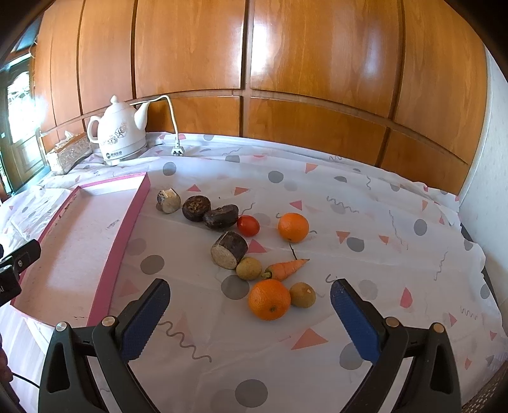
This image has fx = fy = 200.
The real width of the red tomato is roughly 29 mm.
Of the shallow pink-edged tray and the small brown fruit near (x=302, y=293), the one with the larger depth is the shallow pink-edged tray.
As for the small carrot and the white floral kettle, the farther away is the white floral kettle.
